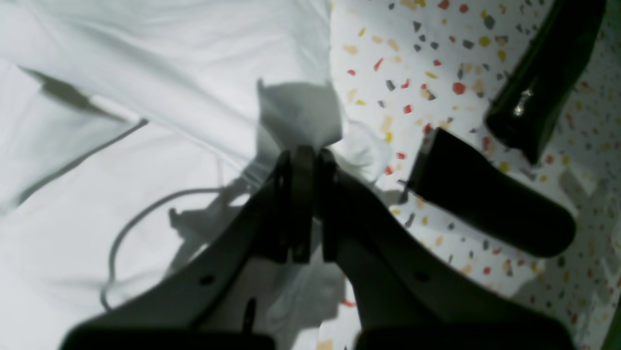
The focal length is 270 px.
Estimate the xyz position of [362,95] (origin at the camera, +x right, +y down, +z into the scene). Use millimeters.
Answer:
(47, -73, 244)

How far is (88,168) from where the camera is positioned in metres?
0.18

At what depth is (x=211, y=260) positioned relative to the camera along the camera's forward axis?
0.06 m

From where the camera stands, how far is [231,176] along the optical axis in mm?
208

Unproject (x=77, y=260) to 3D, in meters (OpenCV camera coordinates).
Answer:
(-0.160, 0.058, 0.180)

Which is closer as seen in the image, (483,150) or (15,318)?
(15,318)

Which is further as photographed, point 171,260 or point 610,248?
point 610,248

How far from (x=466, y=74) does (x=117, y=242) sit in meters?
0.36

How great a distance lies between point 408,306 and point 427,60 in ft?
0.91

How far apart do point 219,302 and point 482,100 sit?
334 millimetres

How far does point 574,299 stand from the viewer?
331 millimetres

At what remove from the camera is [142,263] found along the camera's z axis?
192 mm

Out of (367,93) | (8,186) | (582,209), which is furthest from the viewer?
(582,209)

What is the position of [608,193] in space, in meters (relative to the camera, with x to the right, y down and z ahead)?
(0.414, 0.026, 0.364)

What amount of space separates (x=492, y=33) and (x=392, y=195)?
0.746 feet

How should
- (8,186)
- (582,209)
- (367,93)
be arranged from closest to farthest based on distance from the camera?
(8,186) → (367,93) → (582,209)

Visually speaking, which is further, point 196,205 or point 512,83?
point 512,83

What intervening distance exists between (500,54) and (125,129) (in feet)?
1.25

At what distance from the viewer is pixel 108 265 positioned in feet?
0.61

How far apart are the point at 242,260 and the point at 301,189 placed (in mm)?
37

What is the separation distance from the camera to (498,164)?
0.29m

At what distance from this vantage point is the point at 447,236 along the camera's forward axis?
0.27 meters

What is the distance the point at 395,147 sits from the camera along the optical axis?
0.25 meters
